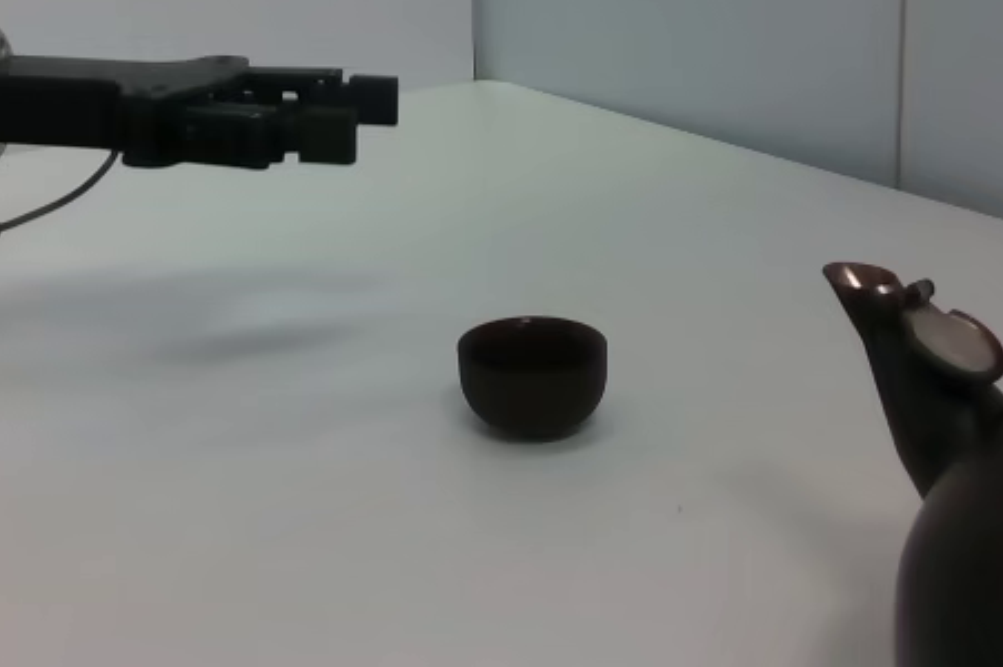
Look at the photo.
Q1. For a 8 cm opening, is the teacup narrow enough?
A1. yes

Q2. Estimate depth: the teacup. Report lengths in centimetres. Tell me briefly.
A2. Around 43.6 cm.

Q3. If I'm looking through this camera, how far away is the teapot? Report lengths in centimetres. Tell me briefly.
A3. Looks like 25.9 cm.

